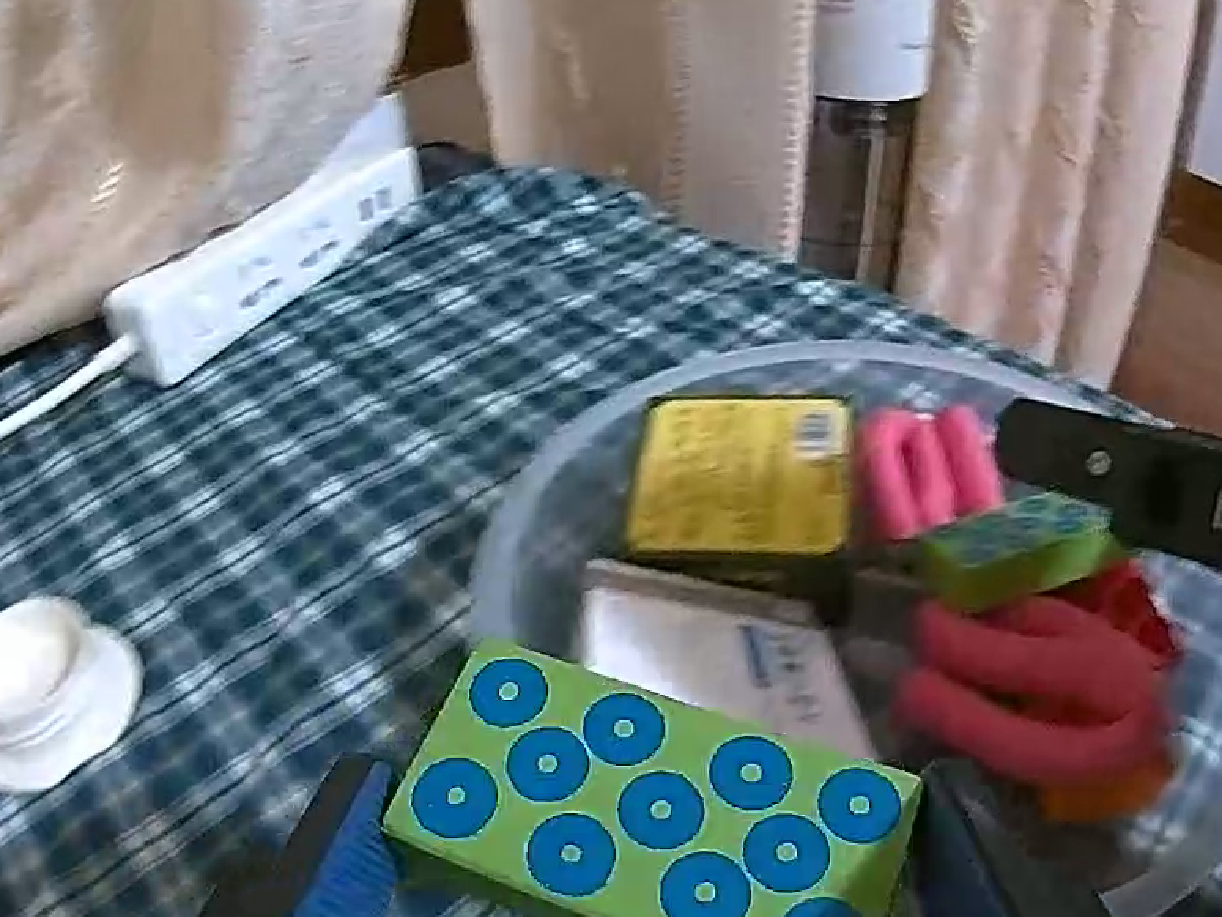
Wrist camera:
[request] If a robot sorting these two by position mixed up its rule and ordered them right-to-left instead of left-to-right, which comes first, the white packet at (x=728, y=668) or the white cap at (x=43, y=692)?
[reply] the white packet
[request] If you nudge a selection box from the white packet at (x=728, y=668) to the white power strip on this image using arrow keys, do you press right or left?
[reply] left
[request] Moving your eyes upward from the bottom of the picture, which do you hit first: the white power strip or the white packet at (x=728, y=668)?
[reply] the white packet
[request] If a fog effect that thickens with distance were added to this image, which of the white power strip or the white cap at (x=43, y=692) would look more washed out?
[reply] the white power strip
[request] A curtain is lowered over the photo from its top edge. Which of the white packet at (x=728, y=668) or the white power strip gets covered first?
[reply] the white power strip
[request] When the white power strip is dragged toward the photo's centre, which side of it trails, left or right?
[reply] left
